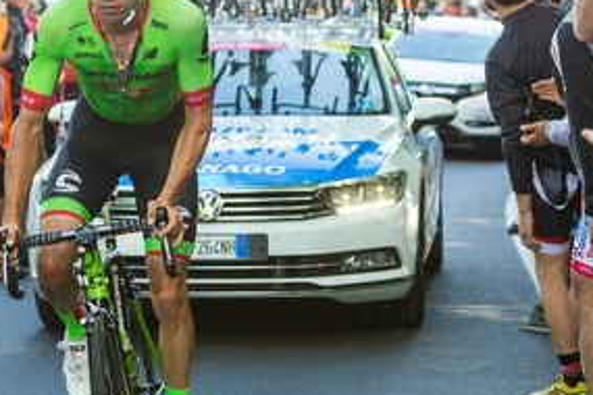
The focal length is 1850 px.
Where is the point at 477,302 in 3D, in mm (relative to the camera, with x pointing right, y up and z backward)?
(1187, -691, -12253)

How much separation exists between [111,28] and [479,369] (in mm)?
3742

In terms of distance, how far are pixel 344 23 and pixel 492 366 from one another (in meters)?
4.06

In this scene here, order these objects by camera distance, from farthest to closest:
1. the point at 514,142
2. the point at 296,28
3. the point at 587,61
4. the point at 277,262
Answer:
the point at 296,28 > the point at 277,262 > the point at 514,142 > the point at 587,61

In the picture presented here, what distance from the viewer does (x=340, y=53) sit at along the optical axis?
12.3 m

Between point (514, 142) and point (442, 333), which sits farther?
point (442, 333)

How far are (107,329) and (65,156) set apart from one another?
3.67 ft

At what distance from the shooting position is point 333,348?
10534mm

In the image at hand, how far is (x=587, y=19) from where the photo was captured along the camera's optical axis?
22.0 feet

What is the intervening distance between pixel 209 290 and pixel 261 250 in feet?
1.22

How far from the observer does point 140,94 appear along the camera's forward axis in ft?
23.6

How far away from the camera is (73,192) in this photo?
23.1 feet

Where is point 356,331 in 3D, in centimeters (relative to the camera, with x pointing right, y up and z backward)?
(36, -80, -1105)

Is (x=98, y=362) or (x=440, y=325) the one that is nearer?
(x=98, y=362)

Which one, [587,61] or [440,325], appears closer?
[587,61]

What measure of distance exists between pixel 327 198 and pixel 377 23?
4.18 metres

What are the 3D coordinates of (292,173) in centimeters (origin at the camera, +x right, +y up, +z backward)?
(-2, 14, -1058)

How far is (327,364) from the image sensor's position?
10.0 meters

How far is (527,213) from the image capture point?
8981mm

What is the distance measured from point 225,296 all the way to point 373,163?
1.18m

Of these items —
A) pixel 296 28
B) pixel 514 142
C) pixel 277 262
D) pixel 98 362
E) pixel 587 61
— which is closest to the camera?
pixel 98 362

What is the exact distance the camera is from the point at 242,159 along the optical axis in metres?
10.7

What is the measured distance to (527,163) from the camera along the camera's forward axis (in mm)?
8845
